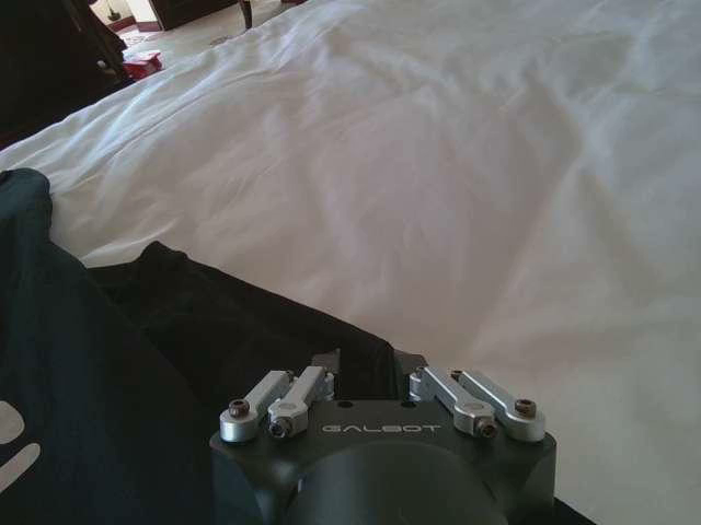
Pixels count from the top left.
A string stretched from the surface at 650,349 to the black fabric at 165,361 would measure 238 mm.
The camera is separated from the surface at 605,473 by 162 mm.
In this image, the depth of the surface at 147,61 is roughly 3062 mm.
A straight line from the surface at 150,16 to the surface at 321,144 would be 4822 mm long.
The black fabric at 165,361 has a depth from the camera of 228 mm.
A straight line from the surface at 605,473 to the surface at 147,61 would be 3625 mm long.
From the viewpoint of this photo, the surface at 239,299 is 261 mm away.
